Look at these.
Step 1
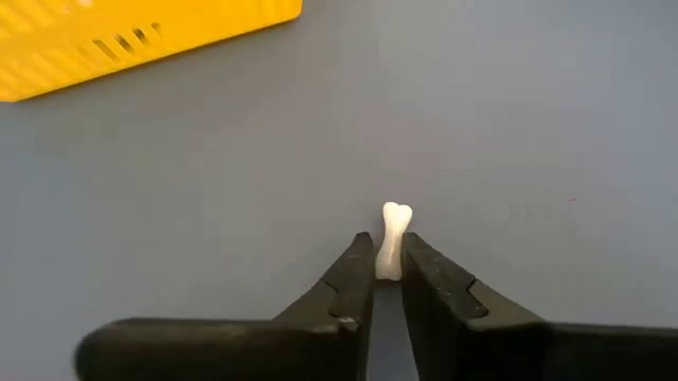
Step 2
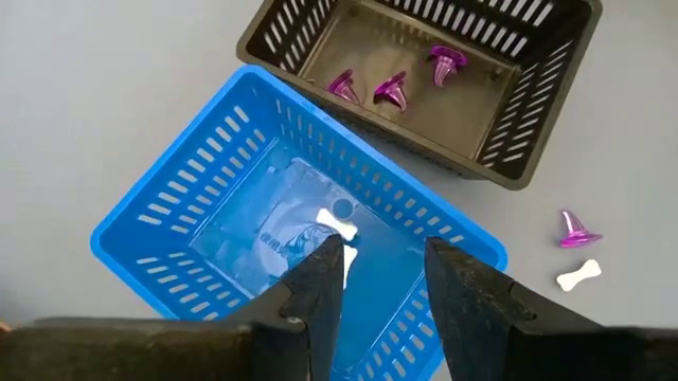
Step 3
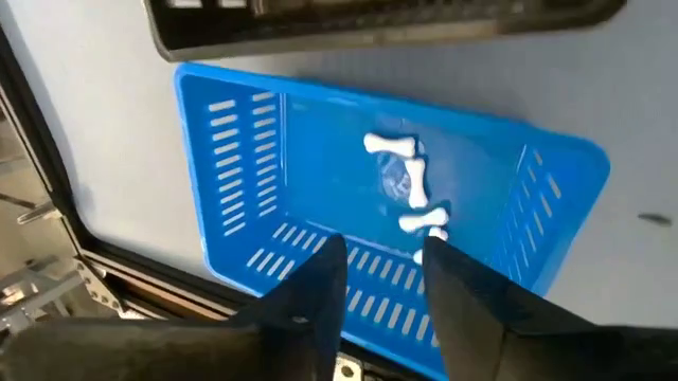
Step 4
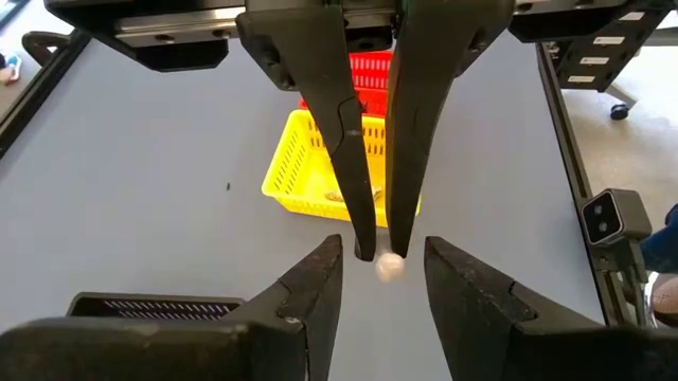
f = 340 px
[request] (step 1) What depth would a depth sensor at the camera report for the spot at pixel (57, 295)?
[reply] 10.6 centimeters
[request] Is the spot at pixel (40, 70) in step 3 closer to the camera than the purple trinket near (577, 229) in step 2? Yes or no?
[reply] No
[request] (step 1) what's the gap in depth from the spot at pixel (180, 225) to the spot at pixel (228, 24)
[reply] 2.2 centimeters
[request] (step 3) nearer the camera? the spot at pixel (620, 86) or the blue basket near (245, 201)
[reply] The spot at pixel (620, 86)
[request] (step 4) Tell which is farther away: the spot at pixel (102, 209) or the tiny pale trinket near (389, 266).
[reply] The spot at pixel (102, 209)
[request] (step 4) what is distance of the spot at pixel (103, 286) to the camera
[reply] 35.5 centimeters
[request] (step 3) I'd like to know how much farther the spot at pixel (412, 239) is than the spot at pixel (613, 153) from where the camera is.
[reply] 5.7 centimeters
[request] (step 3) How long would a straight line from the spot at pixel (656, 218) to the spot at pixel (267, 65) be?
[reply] 19.0 centimeters
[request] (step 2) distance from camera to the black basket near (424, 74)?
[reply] 22.4 centimeters
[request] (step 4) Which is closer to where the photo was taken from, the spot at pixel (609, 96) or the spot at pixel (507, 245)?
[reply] The spot at pixel (507, 245)
